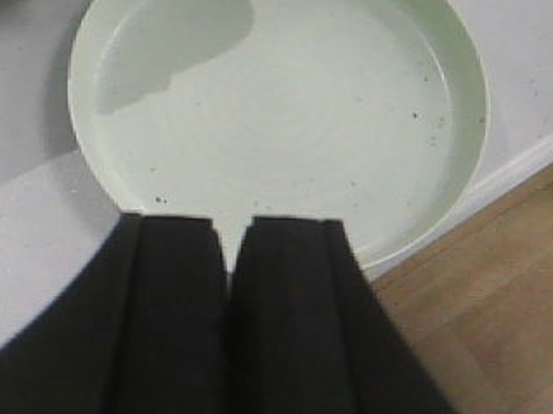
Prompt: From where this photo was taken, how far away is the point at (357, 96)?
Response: 38.9 centimetres or so.

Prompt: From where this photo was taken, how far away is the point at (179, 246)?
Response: 10.6 centimetres or so.

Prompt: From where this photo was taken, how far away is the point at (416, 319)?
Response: 114.2 centimetres or so.

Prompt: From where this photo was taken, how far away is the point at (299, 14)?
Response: 40.3 centimetres or so.

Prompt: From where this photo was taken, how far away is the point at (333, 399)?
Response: 8.2 centimetres or so.

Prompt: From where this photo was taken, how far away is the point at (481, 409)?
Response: 110.9 centimetres or so.

